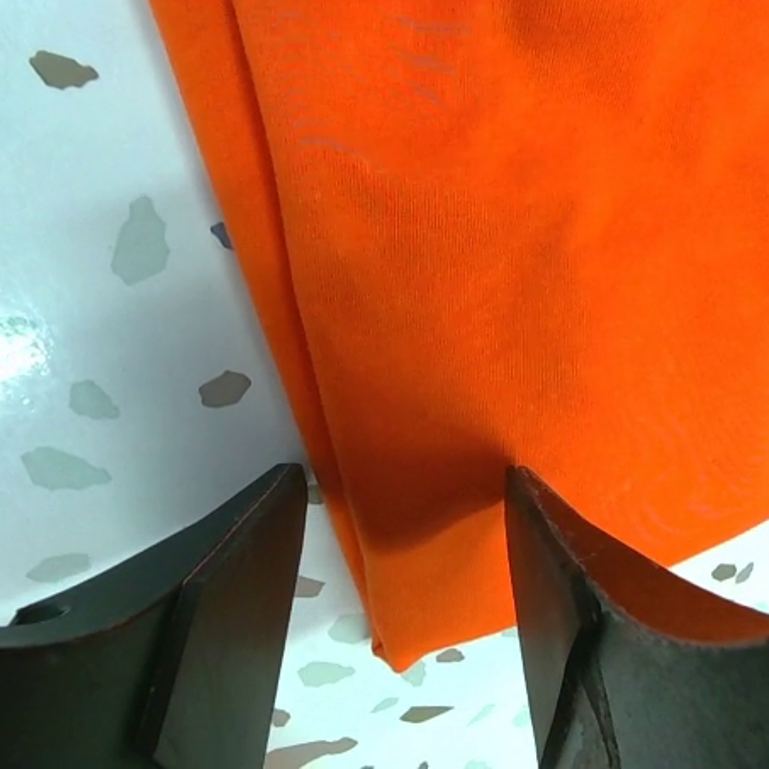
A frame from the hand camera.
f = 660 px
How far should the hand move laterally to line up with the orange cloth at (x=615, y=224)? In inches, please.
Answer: 1.9 inches right.
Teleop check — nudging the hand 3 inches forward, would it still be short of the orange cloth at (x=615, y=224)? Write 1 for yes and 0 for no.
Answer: 0
